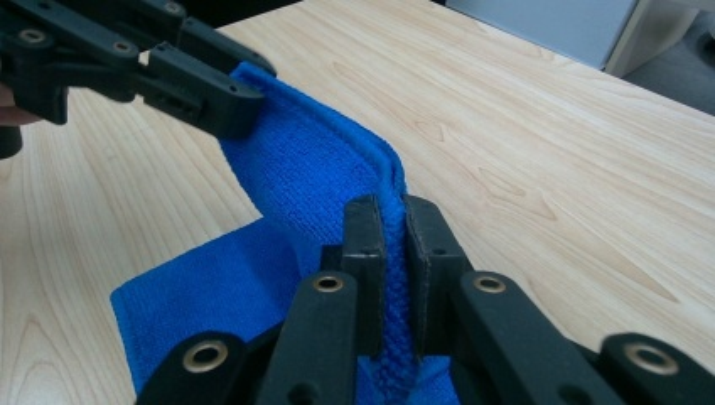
Q1. Less than 20cm between the lens and pixel (462,331)?
A1. yes

Q2. I need to know if pixel (437,238) is closer than 10cm to the camera.
A2. yes

Q3. Depth of pixel (215,76) from the viewer in centimeters?
A3. 11.8

Q4. How much distance separates the camera from pixel (169,282) in centimeters?
A4. 18.9

